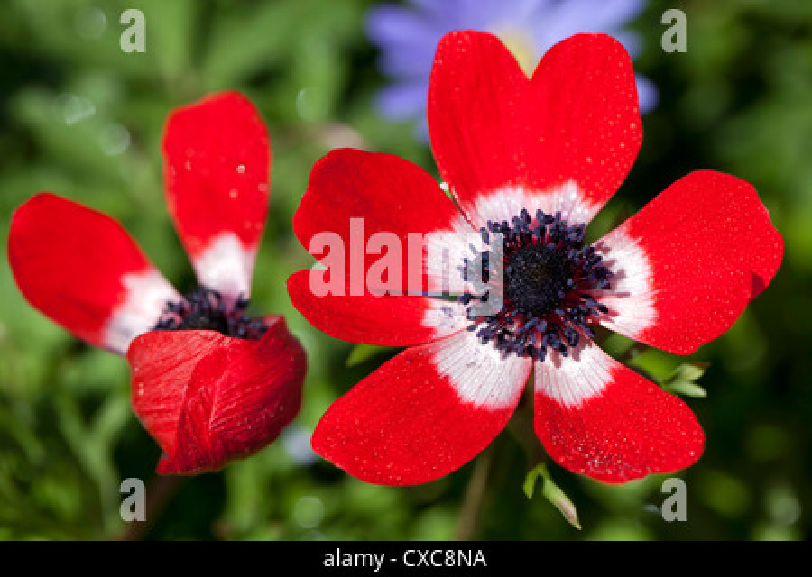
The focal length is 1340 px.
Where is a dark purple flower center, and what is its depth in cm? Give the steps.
Pixel: (536, 285)
Edge pixels: (516, 354), (560, 213)
Apparent size = √((560 - 516)² + (354 - 213)²) = 148 px
Actual size ≈ 1.8 cm
Depth = focal length · actual size / apparent size = 1340 · 1.8 / 148 = 16.3 cm
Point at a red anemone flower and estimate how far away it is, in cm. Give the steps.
Pixel: (545, 273)
Edge pixels: (314, 442), (715, 172)
Apparent size = √((715 - 314)² + (442 - 172)²) = 483 px
Actual size ≈ 5.9 cm
Depth = focal length · actual size / apparent size = 1340 · 5.9 / 483 = 16.4 cm
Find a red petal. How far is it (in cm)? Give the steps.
Pixel: (423, 412)
Edge pixels: (323, 457), (531, 363)
Apparent size = √((531 - 323)² + (457 - 363)²) = 228 px
Actual size ≈ 2.7 cm
Depth = focal length · actual size / apparent size = 1340 · 2.7 / 228 = 15.9 cm
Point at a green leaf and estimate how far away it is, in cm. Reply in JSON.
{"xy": [551, 493], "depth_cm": 15.2}
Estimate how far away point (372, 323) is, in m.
0.161
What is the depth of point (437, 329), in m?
0.166
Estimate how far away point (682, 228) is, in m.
0.163
